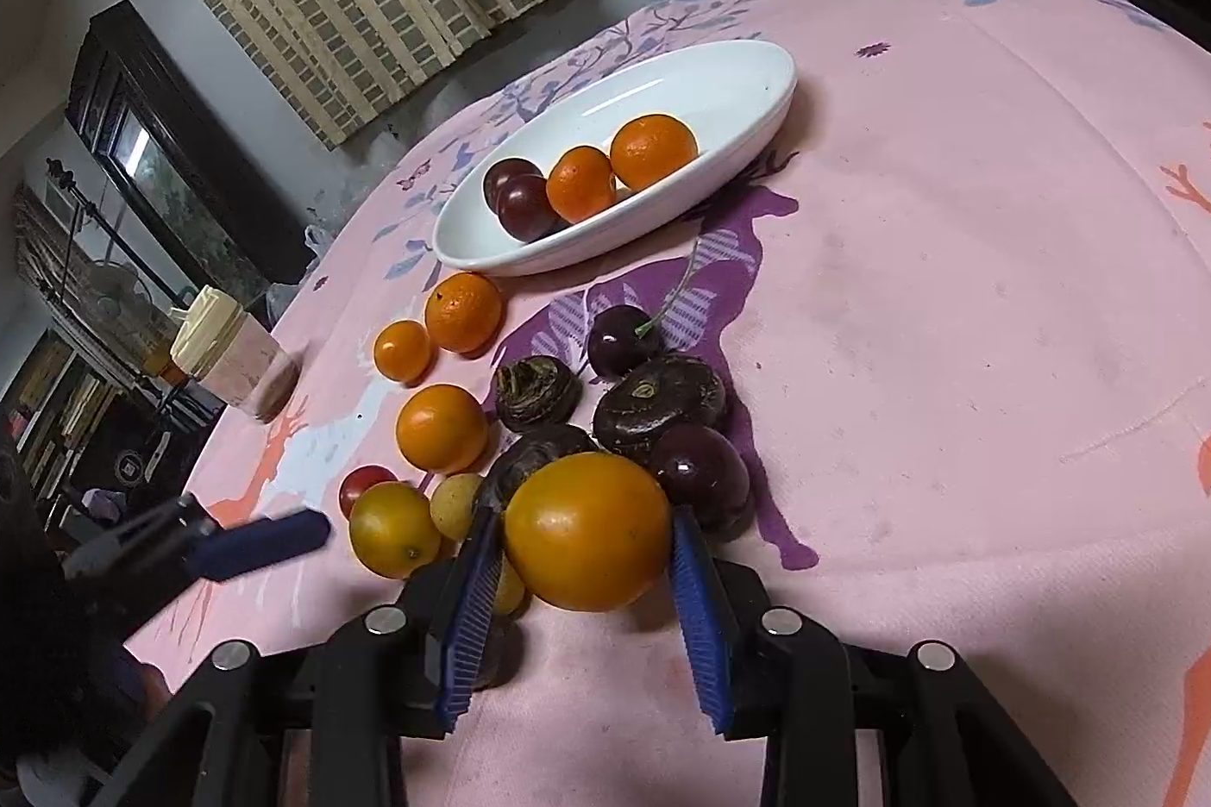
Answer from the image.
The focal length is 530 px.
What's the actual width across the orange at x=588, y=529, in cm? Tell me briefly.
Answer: The estimated width of the orange at x=588, y=529 is 3.7 cm.
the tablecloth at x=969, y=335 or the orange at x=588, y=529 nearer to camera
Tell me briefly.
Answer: Depth-wise, of the tablecloth at x=969, y=335 and the orange at x=588, y=529, the nearer is the orange.
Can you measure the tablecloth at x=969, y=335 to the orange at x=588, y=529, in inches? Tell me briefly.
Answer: The estimated distance from the orange at x=588, y=529 to the tablecloth at x=969, y=335 is 4.9 in.
